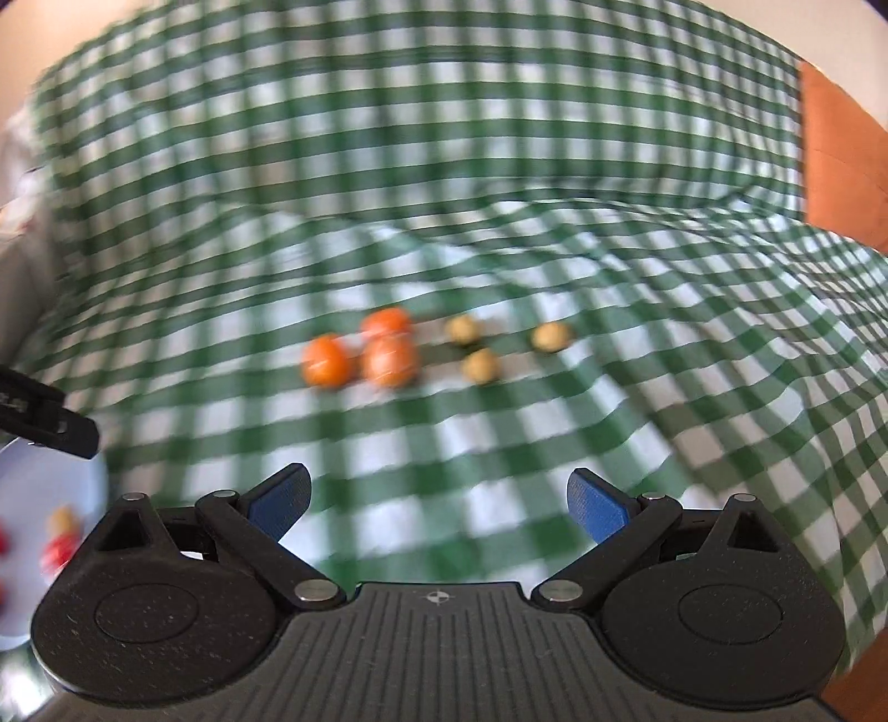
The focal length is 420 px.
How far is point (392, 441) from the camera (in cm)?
27.0
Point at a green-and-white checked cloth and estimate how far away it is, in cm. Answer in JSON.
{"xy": [263, 174], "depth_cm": 47.1}
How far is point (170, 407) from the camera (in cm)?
28.8
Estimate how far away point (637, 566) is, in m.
0.065
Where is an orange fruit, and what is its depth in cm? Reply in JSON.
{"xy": [325, 359], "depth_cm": 29.8}
